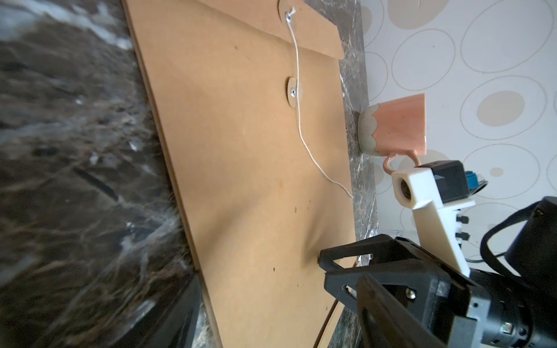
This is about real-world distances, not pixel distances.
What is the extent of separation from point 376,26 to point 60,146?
54.7cm

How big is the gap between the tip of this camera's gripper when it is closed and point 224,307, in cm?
3.9

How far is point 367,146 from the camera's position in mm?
334

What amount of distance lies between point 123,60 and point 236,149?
0.204 ft

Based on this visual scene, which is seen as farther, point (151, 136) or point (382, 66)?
point (382, 66)

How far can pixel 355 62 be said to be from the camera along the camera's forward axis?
336 millimetres

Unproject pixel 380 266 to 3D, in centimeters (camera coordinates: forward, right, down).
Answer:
(16.2, 8.7, 7.2)

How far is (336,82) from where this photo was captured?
252mm

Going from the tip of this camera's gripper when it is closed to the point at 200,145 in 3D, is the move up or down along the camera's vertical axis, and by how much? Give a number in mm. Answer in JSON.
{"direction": "up", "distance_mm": 64}

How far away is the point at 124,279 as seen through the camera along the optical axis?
77 millimetres

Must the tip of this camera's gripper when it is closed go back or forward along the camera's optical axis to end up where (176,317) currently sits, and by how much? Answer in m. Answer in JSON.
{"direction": "back", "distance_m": 0.022}

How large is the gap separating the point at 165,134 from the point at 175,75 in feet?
0.089

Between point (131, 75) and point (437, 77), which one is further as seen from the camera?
point (437, 77)

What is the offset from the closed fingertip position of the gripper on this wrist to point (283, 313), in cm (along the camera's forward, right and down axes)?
(6.1, 0.6, 5.4)

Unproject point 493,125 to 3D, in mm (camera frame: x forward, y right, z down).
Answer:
(362, 405, -86)

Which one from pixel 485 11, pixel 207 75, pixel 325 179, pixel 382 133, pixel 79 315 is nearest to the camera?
pixel 79 315

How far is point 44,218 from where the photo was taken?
0.199 ft

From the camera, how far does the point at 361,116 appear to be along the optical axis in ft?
1.114

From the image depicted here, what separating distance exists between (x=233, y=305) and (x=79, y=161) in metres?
0.101

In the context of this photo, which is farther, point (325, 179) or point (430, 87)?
point (430, 87)

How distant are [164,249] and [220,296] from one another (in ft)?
0.140

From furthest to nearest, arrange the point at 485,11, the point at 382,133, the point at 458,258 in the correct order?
1. the point at 485,11
2. the point at 382,133
3. the point at 458,258

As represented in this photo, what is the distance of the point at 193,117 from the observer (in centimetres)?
9.7

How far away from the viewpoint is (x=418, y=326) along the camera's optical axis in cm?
6.4

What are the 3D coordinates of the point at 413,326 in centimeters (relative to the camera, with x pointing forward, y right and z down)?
(6.3, 4.5, 4.6)

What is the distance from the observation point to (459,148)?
39.8 cm

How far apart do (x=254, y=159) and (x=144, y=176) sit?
0.211 feet
